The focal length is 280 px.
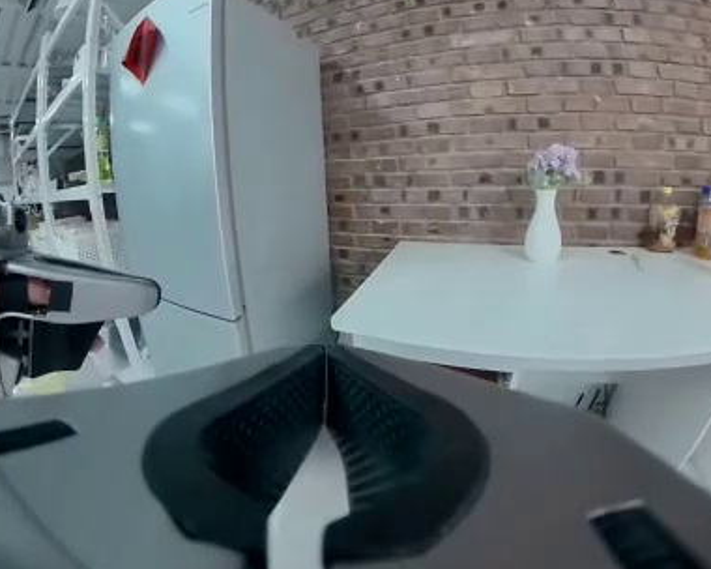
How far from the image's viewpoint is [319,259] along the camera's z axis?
1048 millimetres

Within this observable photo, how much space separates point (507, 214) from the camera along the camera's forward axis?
88.4 cm

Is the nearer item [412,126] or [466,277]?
[466,277]

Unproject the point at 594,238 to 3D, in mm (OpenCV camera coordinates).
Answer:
(807, -108, 809)

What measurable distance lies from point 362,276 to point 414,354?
25.49 inches

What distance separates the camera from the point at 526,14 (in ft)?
1.897

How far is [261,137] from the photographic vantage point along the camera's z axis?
62.5cm

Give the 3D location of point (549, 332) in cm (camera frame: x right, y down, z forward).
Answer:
(33.7, 9.7, 46.5)

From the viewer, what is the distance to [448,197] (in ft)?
3.055

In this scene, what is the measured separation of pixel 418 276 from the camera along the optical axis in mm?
744

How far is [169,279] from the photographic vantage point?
69.6 cm

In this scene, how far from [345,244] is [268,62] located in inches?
28.89

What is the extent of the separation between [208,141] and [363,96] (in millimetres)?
660

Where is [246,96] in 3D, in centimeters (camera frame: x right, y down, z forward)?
(-26.1, -43.8, 54.0)

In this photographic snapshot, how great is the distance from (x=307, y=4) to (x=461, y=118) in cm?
81.1

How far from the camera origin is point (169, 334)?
0.803 metres

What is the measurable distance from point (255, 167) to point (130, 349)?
0.881m

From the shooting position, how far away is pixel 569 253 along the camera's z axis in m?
0.790

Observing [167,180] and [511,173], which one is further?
[511,173]

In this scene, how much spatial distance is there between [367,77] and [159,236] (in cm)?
88.6
